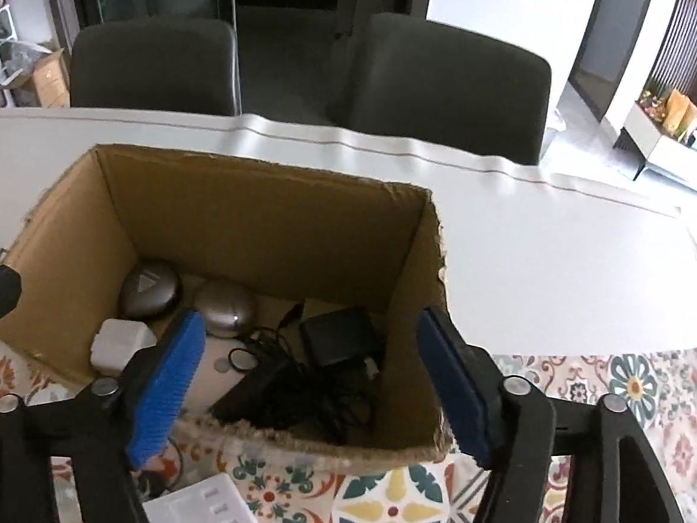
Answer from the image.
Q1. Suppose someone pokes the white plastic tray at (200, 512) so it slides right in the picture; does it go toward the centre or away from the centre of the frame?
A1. toward the centre

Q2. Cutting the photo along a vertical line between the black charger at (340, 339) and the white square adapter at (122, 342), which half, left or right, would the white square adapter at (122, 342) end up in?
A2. left

